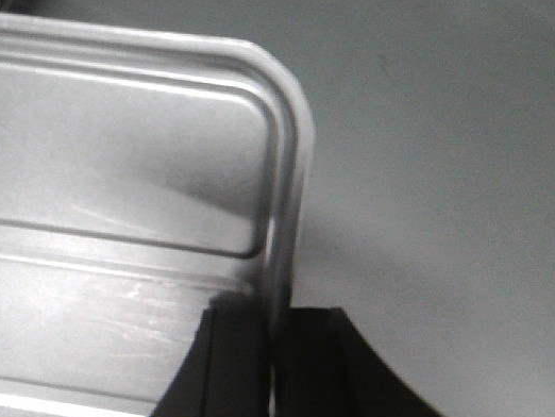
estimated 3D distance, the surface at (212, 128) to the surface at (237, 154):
8mm.
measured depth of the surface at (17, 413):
138mm.
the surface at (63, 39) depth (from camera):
107mm.
